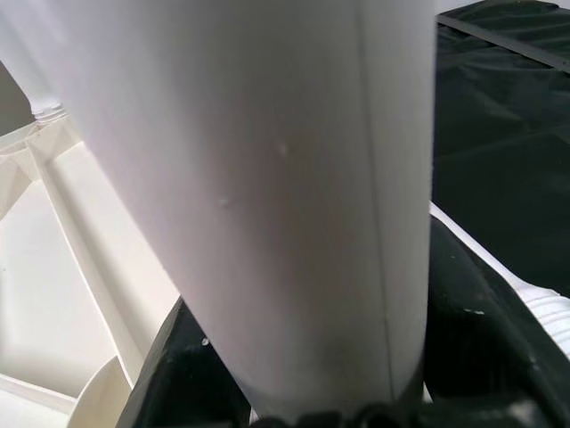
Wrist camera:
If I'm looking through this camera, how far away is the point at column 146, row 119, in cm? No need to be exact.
4 centimeters
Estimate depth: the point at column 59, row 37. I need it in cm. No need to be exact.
4 centimeters
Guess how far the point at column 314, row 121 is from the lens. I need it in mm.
42 millimeters
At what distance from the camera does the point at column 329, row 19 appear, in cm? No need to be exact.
4 centimeters
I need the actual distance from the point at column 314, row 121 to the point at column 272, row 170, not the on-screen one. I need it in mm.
8 millimeters
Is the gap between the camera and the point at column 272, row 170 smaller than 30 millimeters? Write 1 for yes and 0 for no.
0
